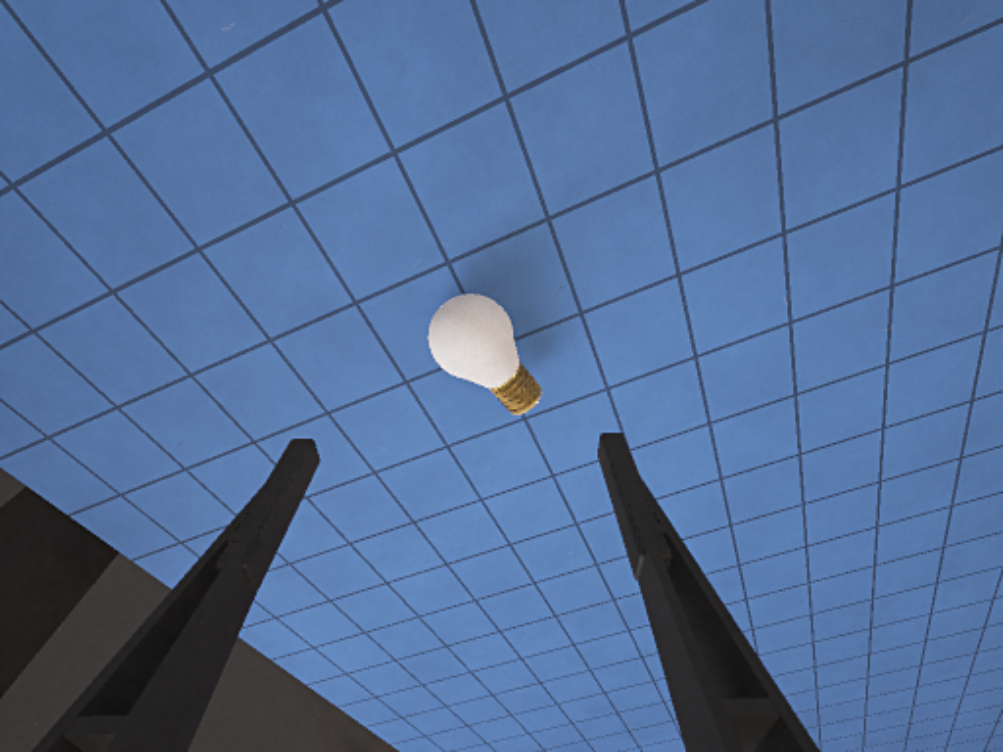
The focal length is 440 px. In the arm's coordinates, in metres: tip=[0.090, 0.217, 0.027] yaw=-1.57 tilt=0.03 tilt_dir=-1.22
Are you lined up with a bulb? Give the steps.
Bulb: at (482, 349)
Where the gripper would land: (463, 360)
Gap right in the image ≈ 0.007 m
Gap up in the image ≈ 0.003 m
Image right, in the arm's axes = (cos(yaw), sin(yaw)) = (cos(-1.57), sin(-1.57)) = (0.001, -1.000)
Image up, in the arm's axes = (-sin(yaw), cos(yaw)) = (1.000, 0.001)
Move = gap right × image right + gap up × image up = 0.007 × (0.001, -1.000) + 0.003 × (1.000, 0.001) = (0.003, -0.007) m
New position = tip + move = (0.090, 0.217) + (0.003, -0.007) = (0.093, 0.210) m
Distance to move = √(0.003² + (-0.007)²) = 0.008 m
Lined up (within 0.02 m)? 0.008 < 0.02, so yes
